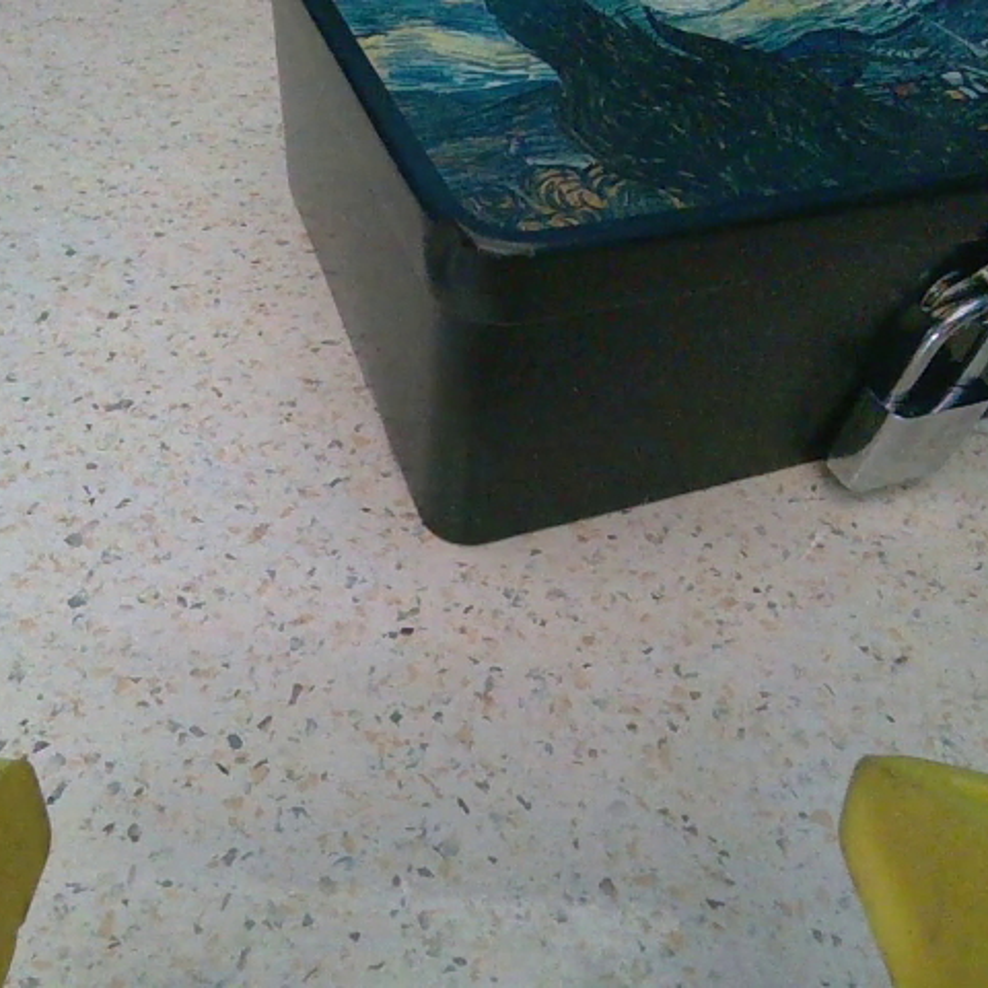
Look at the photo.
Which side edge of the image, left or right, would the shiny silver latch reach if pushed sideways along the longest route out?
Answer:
left
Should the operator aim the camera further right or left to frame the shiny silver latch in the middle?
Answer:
right
